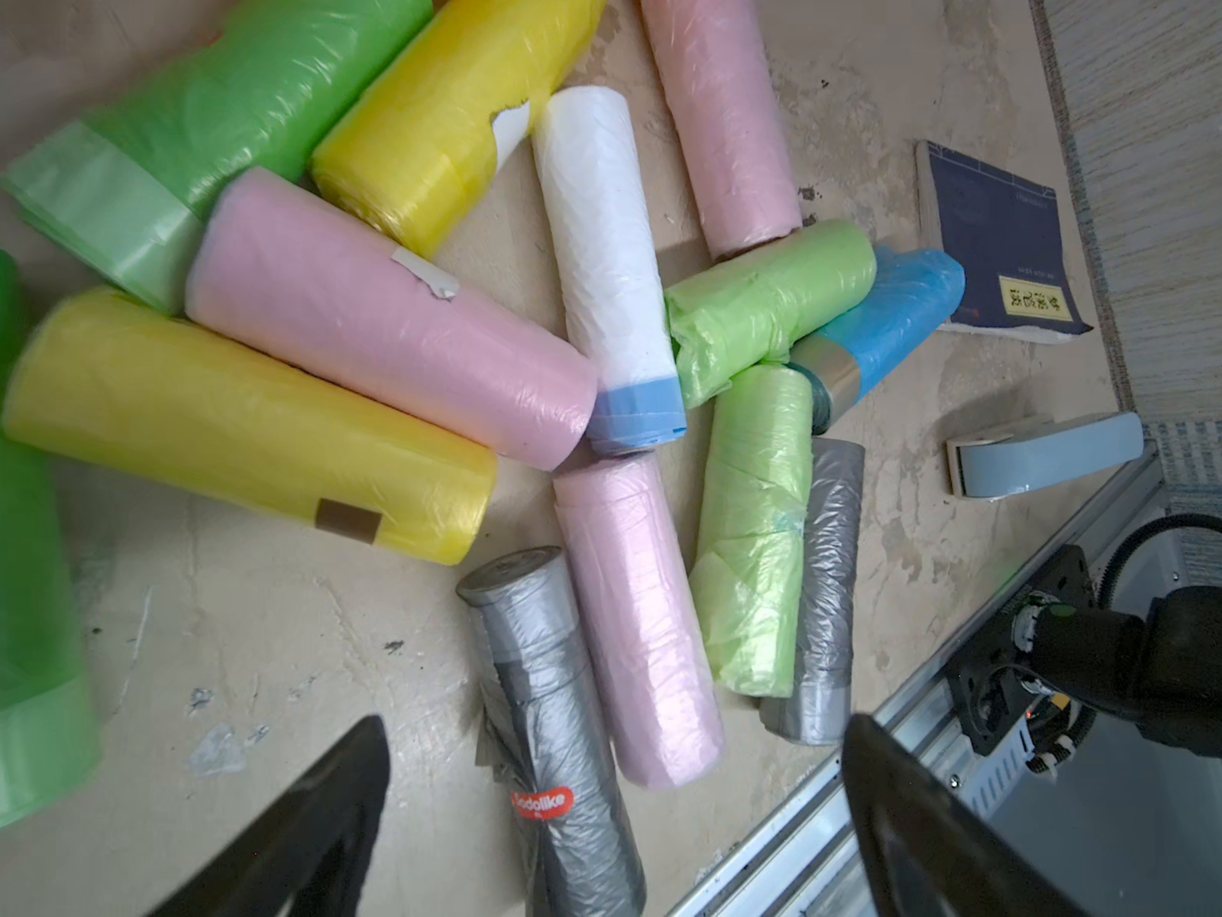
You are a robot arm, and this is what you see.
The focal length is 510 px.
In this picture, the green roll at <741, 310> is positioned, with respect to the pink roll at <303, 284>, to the right.
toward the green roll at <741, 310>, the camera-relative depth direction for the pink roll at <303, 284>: farther
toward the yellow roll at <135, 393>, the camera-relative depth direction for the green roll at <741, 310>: closer
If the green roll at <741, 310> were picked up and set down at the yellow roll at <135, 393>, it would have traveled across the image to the left.
